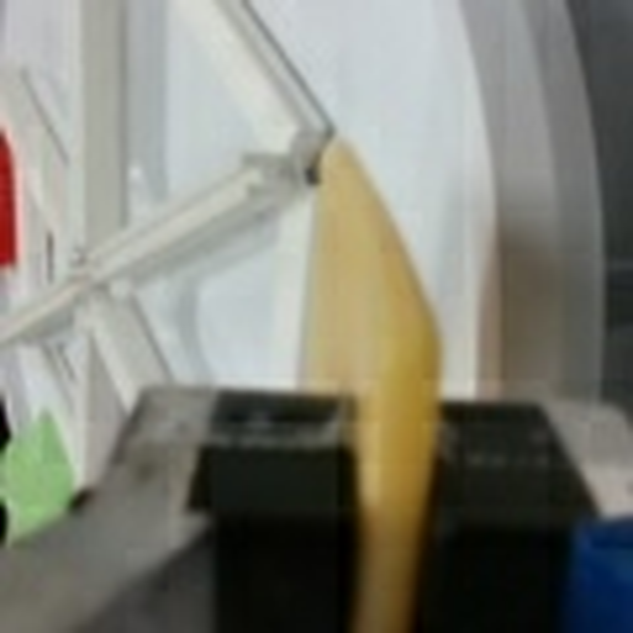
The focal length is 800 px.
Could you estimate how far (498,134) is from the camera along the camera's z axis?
0.355 feet

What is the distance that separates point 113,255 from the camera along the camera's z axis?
0.644 ft

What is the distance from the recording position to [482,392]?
10.9 cm

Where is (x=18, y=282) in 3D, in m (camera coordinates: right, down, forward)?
(-0.119, -0.022, 0.297)

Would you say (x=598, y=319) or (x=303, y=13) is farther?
(x=303, y=13)

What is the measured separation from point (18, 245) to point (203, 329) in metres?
0.137

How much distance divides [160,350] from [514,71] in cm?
11.8

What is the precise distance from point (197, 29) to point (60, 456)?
162mm

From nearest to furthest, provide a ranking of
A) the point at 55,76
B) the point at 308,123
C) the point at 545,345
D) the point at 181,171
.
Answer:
the point at 545,345 → the point at 308,123 → the point at 181,171 → the point at 55,76

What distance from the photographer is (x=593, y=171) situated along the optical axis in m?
0.115

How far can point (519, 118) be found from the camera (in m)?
0.109

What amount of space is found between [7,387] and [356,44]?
0.233 metres

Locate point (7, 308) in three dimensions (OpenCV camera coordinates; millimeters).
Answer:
(-128, -13, 308)

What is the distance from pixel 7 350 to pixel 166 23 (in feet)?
0.524

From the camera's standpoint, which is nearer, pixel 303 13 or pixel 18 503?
pixel 303 13

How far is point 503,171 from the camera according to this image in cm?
10.9

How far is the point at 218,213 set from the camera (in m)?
0.162

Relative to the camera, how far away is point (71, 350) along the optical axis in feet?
0.879

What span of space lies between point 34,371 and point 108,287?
0.329ft

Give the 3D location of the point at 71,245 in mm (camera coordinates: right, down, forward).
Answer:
(-73, -26, 216)

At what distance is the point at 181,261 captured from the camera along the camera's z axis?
0.197 m

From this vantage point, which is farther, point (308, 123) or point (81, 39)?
point (81, 39)

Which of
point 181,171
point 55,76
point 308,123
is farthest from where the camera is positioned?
point 55,76
